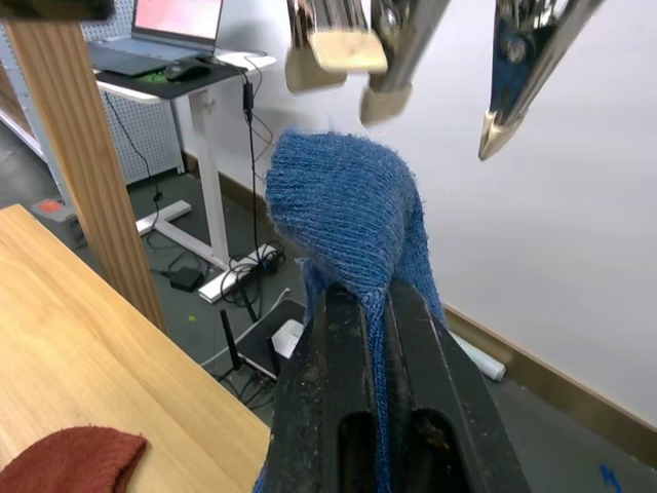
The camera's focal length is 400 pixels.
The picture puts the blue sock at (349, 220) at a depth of 85 mm.
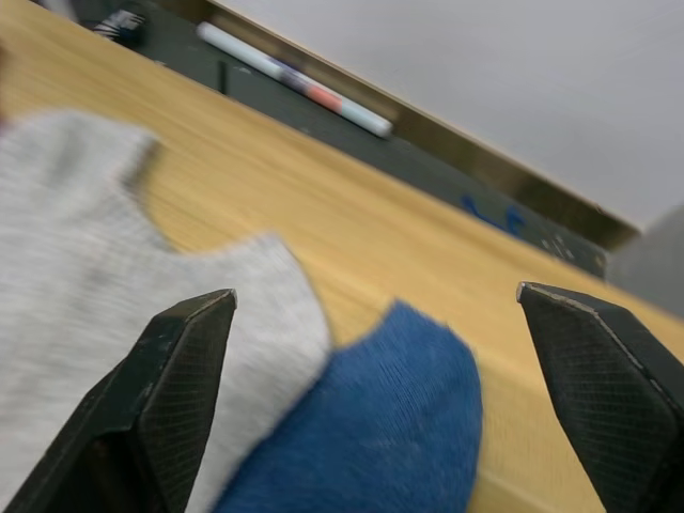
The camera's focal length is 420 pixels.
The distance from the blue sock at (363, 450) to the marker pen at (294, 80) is 1065 mm.
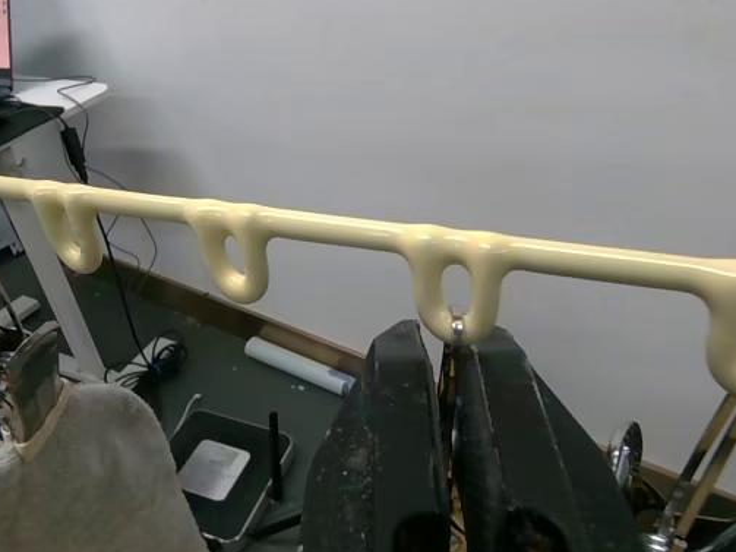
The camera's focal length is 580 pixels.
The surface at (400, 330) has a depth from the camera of 87 mm.
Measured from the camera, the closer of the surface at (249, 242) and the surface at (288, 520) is the surface at (249, 242).
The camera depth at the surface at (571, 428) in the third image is 69 mm.
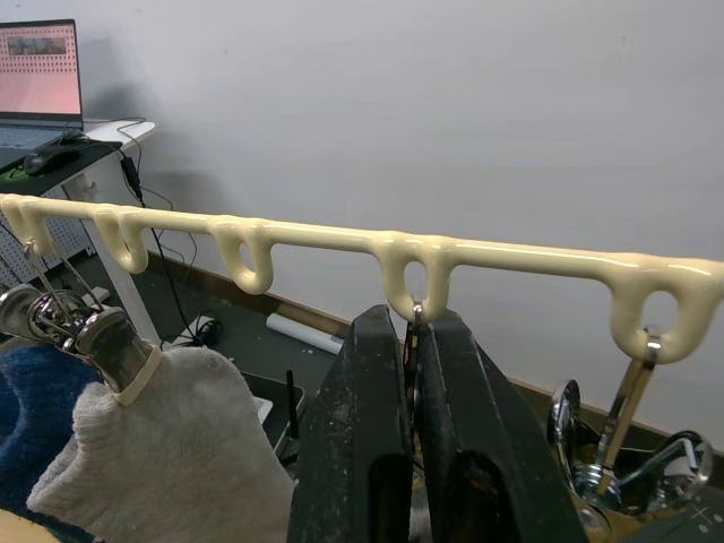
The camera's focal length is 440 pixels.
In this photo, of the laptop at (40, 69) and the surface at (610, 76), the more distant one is the laptop at (40, 69).
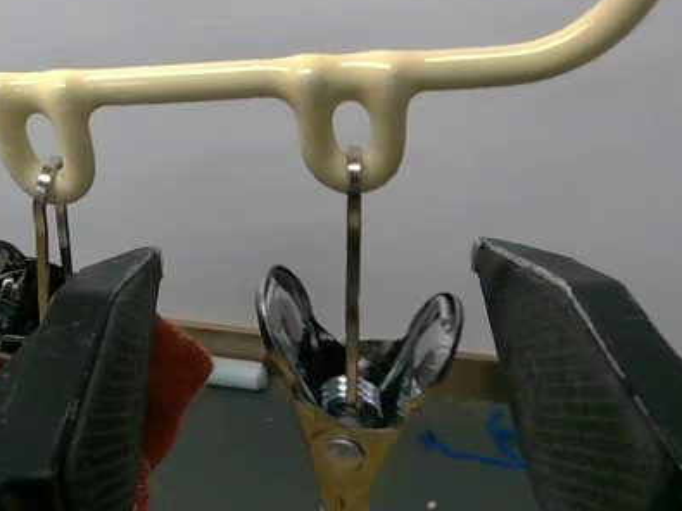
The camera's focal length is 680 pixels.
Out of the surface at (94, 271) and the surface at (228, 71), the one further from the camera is the surface at (228, 71).
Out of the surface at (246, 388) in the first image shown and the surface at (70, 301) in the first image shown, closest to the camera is the surface at (70, 301) in the first image shown.
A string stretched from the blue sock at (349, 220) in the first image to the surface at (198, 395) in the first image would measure 220 mm.
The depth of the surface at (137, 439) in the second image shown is 59 mm.
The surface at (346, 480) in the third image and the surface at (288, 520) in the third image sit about 972 mm from each other.
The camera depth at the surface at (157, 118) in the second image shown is 201 mm.
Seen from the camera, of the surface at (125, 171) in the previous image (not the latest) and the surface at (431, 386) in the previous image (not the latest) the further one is the surface at (125, 171) in the previous image (not the latest).
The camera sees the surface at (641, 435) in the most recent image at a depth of 69 mm.
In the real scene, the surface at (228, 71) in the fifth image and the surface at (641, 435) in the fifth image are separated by 82 mm, point to point.
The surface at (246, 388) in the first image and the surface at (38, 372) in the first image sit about 720 mm from each other.
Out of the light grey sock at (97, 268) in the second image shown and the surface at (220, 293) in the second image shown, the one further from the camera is the light grey sock at (97, 268) in the second image shown.
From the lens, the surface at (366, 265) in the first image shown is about 83 mm away.
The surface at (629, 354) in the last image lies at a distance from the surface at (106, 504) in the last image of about 57 mm.
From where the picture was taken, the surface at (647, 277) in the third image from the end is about 76 mm away.
